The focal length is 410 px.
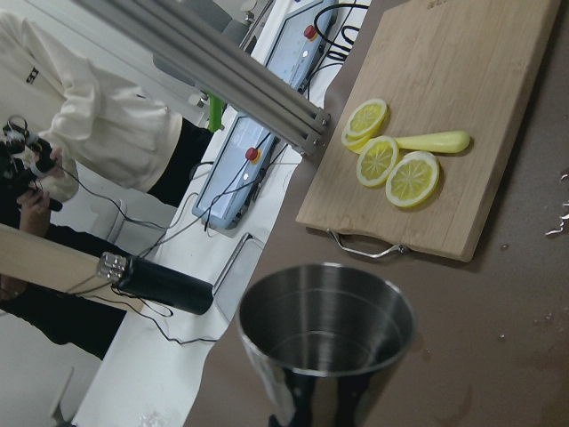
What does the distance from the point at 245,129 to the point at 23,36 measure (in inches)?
37.53

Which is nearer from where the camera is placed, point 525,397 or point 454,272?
point 525,397

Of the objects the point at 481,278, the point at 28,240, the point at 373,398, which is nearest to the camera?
the point at 373,398

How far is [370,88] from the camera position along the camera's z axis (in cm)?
53.0

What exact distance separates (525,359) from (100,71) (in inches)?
59.83

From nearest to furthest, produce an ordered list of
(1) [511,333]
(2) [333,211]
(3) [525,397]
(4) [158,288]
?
1. (3) [525,397]
2. (1) [511,333]
3. (2) [333,211]
4. (4) [158,288]

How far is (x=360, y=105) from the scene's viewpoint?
0.518 meters

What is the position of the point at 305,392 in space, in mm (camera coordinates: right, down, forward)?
(8, 66, 153)

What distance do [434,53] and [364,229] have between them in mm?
216

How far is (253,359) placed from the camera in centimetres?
16.6

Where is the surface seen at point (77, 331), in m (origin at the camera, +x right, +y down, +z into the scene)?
(-0.701, 0.390, 1.397)

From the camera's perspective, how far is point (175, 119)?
1.457 metres

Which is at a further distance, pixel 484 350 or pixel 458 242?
pixel 458 242

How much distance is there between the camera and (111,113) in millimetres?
1396

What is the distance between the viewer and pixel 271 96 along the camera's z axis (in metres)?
0.541

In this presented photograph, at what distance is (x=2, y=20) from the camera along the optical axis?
4.467 ft

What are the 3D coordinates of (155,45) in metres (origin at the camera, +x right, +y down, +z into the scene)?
(-0.145, -0.190, 0.460)

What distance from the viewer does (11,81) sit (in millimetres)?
1393

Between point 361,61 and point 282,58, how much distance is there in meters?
0.477

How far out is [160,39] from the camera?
1.510 feet

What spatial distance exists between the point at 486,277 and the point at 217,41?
1.279 feet

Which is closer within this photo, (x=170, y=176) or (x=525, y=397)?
(x=525, y=397)

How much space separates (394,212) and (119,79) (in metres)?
1.338
